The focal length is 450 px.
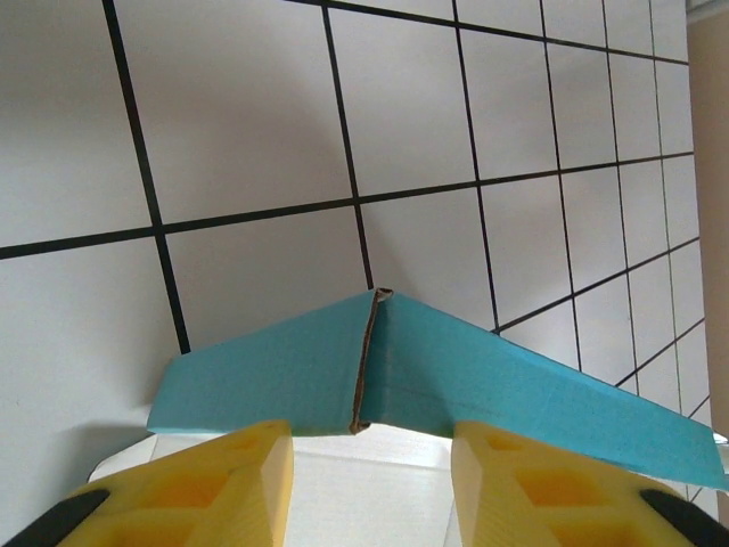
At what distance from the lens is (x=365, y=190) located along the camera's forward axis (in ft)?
0.791

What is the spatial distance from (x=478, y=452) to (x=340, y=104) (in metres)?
0.198

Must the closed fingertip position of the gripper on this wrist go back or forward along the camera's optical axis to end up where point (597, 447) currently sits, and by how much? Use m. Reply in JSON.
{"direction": "forward", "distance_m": 0.037}

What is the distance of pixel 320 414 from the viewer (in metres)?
0.088

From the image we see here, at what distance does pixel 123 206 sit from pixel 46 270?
35mm

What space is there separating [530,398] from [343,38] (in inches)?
7.92

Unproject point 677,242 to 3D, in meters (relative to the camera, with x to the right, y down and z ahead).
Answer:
(0.349, -0.038, 0.495)

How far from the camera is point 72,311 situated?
0.164 metres

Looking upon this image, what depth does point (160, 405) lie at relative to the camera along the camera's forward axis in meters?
0.171

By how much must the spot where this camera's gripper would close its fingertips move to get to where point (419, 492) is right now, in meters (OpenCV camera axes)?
(0.033, 0.095, 0.174)

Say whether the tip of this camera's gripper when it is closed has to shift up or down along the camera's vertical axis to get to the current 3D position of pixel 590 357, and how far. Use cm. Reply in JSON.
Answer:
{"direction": "down", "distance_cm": 3.6}

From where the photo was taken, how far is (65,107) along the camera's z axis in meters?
0.161

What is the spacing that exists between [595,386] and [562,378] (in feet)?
0.067

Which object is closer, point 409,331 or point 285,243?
point 409,331

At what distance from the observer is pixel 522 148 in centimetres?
32.4

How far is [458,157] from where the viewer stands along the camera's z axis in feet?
0.932

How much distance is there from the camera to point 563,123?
35.6cm

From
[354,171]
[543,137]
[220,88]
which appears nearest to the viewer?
[220,88]

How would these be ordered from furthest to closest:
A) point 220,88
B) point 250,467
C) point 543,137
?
1. point 543,137
2. point 220,88
3. point 250,467

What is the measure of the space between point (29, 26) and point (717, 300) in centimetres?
69.7

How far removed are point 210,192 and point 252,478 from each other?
0.150 meters

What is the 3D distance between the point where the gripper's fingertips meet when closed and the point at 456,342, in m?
0.028

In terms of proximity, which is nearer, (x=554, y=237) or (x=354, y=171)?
(x=354, y=171)

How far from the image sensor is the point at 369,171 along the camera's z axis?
9.57 inches

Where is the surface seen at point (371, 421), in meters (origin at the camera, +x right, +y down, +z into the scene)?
(0.002, 0.026, 0.082)

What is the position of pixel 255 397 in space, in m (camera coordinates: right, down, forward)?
(-0.026, 0.030, 0.111)

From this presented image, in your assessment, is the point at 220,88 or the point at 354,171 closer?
the point at 220,88
